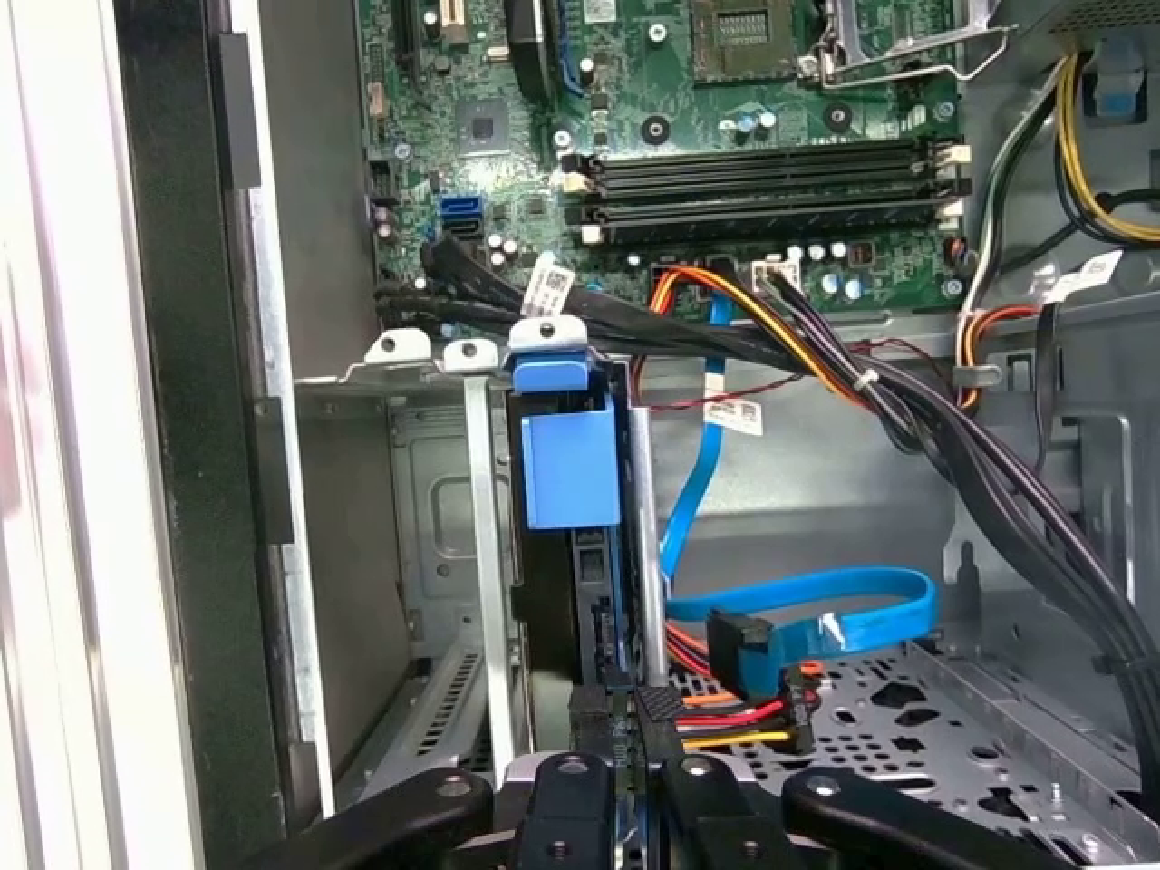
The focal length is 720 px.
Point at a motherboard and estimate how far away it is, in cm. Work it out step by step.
Pixel: (626, 136)
Edges: (368, 155), (968, 155)
Size in the image = 968 - 368 = 600 px
True size: about 24.0 cm
Depth = focal length * true size / size in the image = 720 * 24.0 / 600 = 28.8 cm
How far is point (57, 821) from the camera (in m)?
0.340
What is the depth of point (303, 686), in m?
0.158
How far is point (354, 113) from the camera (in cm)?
28.9
